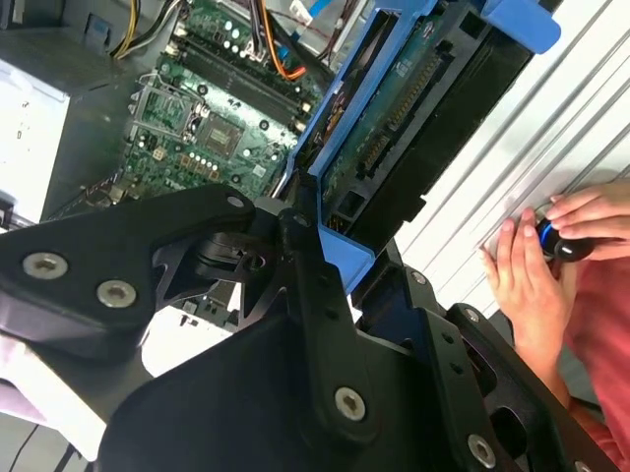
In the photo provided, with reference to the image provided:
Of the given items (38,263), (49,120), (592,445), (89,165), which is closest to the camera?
(38,263)

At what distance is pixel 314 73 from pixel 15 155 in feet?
0.857

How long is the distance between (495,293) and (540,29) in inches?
19.64

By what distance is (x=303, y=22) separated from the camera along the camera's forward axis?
34.4 cm

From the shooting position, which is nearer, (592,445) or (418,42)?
(592,445)

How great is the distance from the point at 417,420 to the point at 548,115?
18.29 inches

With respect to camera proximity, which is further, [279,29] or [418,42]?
[279,29]

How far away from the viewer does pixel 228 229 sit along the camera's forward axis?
0.107 metres

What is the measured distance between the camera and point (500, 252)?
506 millimetres

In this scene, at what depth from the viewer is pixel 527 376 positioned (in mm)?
103

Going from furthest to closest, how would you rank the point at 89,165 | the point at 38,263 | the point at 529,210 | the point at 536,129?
1. the point at 529,210
2. the point at 536,129
3. the point at 89,165
4. the point at 38,263

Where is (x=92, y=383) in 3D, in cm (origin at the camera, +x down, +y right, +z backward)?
(2.5, -3.7, -6.5)

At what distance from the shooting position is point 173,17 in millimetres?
392

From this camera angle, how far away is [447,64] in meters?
0.106

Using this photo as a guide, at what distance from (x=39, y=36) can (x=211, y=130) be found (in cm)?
17.2

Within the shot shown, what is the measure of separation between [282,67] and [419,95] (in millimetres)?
292

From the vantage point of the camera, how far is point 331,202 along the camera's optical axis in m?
0.135

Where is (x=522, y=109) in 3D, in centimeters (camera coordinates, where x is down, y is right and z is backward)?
(-13.9, 23.4, -43.4)

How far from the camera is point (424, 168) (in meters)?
0.119

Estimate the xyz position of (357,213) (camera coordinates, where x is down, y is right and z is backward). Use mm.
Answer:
(-6, 15, -130)

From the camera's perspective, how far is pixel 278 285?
0.100m

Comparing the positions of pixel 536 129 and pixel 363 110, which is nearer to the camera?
pixel 363 110

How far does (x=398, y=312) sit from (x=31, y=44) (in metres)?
0.381
